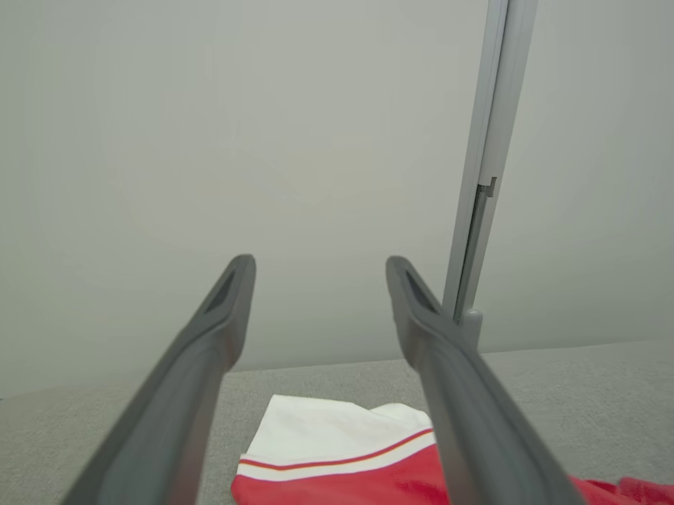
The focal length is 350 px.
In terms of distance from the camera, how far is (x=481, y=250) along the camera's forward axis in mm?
612

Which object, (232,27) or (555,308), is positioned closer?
(232,27)

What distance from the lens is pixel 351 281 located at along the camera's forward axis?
616 millimetres

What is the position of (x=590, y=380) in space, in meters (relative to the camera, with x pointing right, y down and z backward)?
(0.272, 0.138, -0.370)

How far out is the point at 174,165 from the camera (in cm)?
52.0

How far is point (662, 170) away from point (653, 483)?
1.756 ft

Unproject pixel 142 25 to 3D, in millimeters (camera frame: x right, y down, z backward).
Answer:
(-266, -310, -445)

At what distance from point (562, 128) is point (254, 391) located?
22.81 inches

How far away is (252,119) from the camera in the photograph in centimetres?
50.1

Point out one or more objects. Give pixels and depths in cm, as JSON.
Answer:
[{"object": "pale matte wall", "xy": [94, 141], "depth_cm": 49.8}, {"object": "grey metal post", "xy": [486, 141], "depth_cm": 53.4}]

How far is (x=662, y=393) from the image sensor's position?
0.347 metres

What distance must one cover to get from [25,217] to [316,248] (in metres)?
0.482

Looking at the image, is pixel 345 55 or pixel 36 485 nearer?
pixel 36 485

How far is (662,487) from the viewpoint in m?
0.246

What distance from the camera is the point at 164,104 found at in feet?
1.591

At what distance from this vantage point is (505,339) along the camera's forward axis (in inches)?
27.18

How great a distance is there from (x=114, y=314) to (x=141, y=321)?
1.97 inches

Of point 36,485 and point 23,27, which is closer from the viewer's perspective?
point 36,485
